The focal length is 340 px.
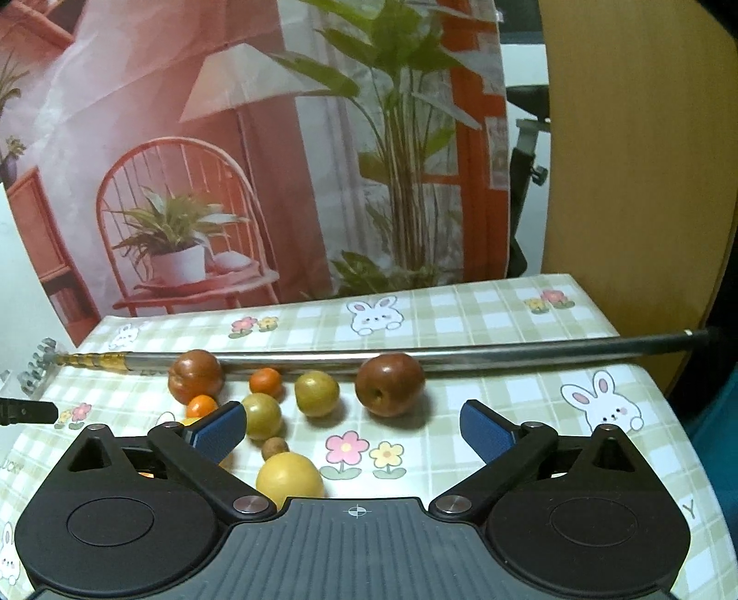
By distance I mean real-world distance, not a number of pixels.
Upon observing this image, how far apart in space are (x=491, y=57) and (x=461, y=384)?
57.0 centimetres

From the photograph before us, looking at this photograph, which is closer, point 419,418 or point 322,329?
point 419,418

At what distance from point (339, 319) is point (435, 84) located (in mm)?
449

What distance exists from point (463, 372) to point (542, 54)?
1.051 metres

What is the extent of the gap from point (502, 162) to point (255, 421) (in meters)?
0.611

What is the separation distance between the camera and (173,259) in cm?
69.1

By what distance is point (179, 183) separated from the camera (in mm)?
589

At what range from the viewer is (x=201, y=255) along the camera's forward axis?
68.9cm

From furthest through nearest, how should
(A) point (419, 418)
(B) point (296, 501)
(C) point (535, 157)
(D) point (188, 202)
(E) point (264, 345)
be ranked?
(C) point (535, 157)
(D) point (188, 202)
(E) point (264, 345)
(A) point (419, 418)
(B) point (296, 501)

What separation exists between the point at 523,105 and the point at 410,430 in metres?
0.807

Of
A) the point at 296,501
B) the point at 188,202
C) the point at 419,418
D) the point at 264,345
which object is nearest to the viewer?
the point at 296,501

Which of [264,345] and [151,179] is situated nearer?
[264,345]

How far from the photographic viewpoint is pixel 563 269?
49.6 cm

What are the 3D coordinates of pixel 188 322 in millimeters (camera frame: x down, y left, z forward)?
(-2, 286, 547)

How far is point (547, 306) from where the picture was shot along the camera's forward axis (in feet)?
1.419

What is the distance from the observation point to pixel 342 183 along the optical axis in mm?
611

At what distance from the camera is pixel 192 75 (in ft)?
1.504

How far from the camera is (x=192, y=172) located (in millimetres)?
577

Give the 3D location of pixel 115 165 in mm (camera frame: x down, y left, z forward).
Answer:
(-333, 506, 543)

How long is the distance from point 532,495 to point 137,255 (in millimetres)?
844

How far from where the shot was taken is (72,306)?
734 millimetres

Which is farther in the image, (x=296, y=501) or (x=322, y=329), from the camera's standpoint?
(x=322, y=329)

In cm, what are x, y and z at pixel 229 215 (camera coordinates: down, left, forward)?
(-21.8, 25.3, 64.0)
